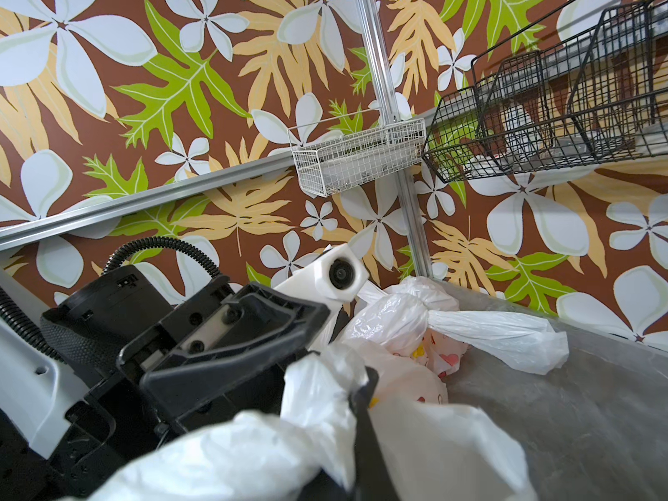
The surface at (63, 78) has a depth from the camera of 500 mm.
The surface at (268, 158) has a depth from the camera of 623 mm.
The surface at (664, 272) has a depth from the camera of 362 mm.
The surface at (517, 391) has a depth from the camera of 387 mm.
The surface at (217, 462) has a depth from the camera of 63 mm.
